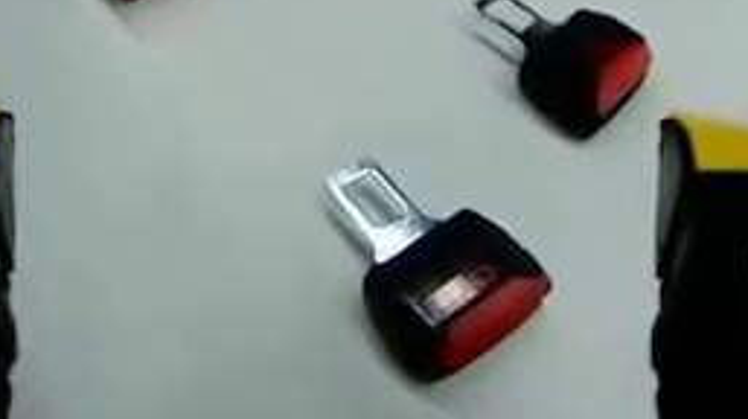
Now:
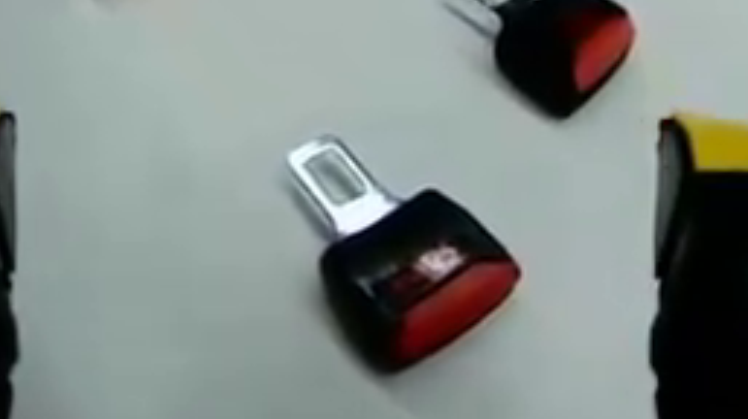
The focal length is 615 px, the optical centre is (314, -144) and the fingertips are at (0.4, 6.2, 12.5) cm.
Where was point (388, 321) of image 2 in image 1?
[433, 333]
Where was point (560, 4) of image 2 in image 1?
[581, 31]
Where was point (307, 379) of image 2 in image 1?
[345, 390]
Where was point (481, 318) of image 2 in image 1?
[514, 329]
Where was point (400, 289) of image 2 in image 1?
[442, 304]
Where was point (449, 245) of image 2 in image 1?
[487, 262]
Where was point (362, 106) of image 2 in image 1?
[390, 127]
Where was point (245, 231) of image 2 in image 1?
[284, 254]
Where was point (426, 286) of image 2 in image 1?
[466, 300]
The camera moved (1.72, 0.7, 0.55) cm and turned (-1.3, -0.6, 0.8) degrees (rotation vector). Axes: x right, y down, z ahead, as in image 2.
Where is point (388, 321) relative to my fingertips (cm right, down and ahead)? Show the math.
Same point in image 1: (433, 333)
Lens distortion: too large to triangulate
Depth by eye ≈ 13.3 cm
Right of the camera ≈ 2.0 cm
Down from the camera ≈ 12.8 cm
From the fingertips = (right, down, depth) − fingertips = (2.0, 12.8, 13.3) − (0.4, 6.2, 12.5) = (1.6, 6.6, 0.8) cm
Would the fingertips close on that exact spot? no
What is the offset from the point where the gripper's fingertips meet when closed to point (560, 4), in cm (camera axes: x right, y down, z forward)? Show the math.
Same point in image 1: (581, 31)
Lens distortion: too large to triangulate
Depth by eye ≈ 23.4 cm
Right of the camera ≈ 10.1 cm
Down from the camera ≈ 6.1 cm
From the fingertips = (right, down, depth) − fingertips = (10.1, 6.1, 23.4) − (0.4, 6.2, 12.5) = (9.7, -0.1, 10.9) cm
Would the fingertips close on that exact spot? no
